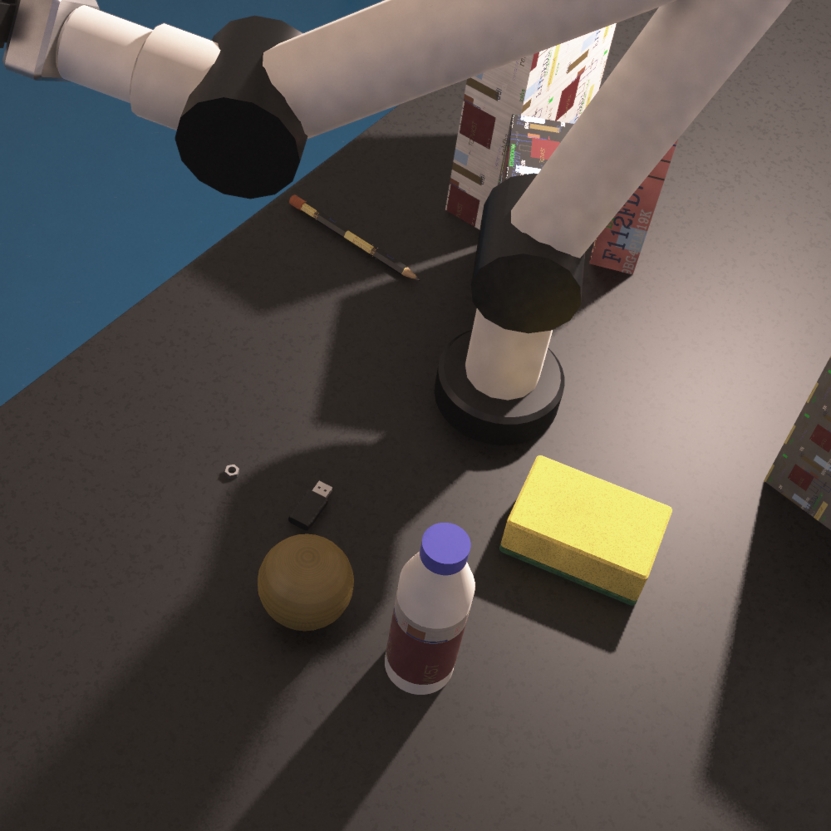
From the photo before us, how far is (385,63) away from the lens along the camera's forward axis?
773mm

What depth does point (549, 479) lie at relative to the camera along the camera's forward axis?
3.219ft

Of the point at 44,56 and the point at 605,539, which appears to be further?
the point at 605,539

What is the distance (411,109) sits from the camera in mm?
1298

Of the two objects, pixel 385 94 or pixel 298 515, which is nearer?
pixel 385 94

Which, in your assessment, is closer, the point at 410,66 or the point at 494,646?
the point at 410,66

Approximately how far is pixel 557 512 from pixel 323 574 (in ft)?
0.616

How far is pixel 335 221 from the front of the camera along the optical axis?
1.174 metres

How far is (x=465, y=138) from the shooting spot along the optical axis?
113.9cm

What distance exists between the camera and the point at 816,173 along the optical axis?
1.303 meters

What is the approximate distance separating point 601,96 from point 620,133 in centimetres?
2.8

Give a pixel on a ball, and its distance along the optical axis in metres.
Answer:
(305, 582), 0.878 metres

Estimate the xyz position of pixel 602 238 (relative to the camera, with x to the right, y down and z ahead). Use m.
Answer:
(0.166, -0.157, 1.160)

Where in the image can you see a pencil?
(351,237)

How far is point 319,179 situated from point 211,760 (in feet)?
1.890

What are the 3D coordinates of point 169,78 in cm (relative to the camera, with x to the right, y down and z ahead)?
(-15.1, -20.7, 80.7)

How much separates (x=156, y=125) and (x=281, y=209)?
116.2cm

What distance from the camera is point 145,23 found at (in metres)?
2.434

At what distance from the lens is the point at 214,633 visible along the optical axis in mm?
916
